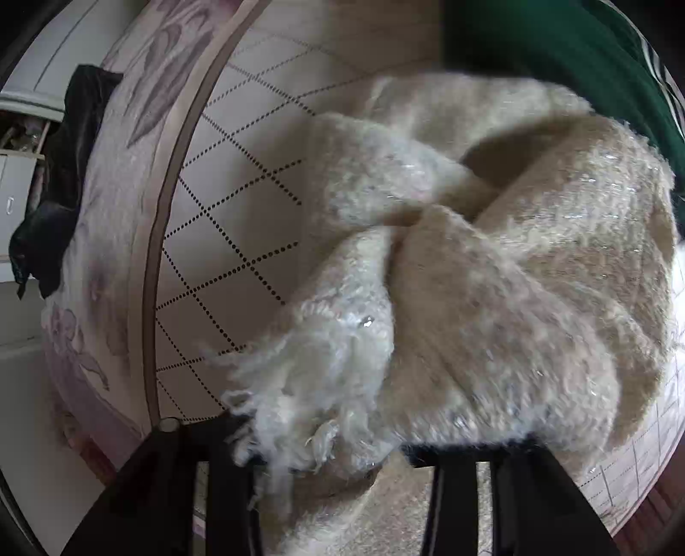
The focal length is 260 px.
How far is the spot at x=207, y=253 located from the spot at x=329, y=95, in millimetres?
182 millimetres
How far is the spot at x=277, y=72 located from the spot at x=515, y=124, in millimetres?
226 millimetres
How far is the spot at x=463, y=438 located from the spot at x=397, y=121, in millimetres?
182 millimetres
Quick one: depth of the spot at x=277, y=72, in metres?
0.192 metres
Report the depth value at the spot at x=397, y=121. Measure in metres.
0.150 metres
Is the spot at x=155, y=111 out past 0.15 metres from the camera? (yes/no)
yes
